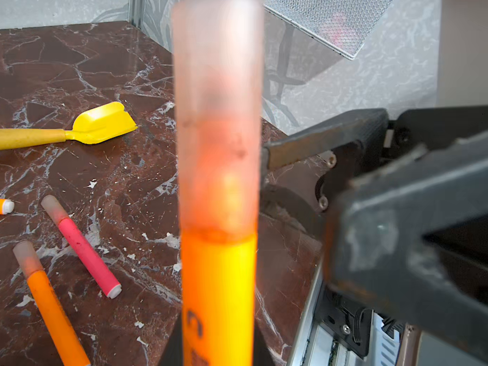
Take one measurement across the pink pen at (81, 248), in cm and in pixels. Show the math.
Physical size ≈ 13.6 cm
Endpoints: (44, 198), (117, 295)
Size in the image = √((117 − 44)² + (295 − 198)²) = 121 px
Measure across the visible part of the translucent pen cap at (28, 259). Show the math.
Physical size ≈ 3.4 cm
Endpoints: (20, 242), (34, 272)
Size in the image = √((34 − 20)² + (272 − 242)²) = 33 px
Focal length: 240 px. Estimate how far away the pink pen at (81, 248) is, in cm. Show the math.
Distance = focal length × physical size / size in the image = 240 × 13.6 / 121 = 27.0 cm
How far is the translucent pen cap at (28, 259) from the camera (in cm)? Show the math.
Distance = focal length × physical size / size in the image = 240 × 3.4 / 33 = 24.7 cm
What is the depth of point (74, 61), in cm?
48.0
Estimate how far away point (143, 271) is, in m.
0.272
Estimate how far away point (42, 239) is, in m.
0.259
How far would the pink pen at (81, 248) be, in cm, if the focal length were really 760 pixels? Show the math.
Distance = focal length × physical size / size in the image = 760 × 13.6 / 121 = 85.4 cm
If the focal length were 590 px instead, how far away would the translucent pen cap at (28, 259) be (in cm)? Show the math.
Distance = focal length × physical size / size in the image = 590 × 3.4 / 33 = 60.8 cm
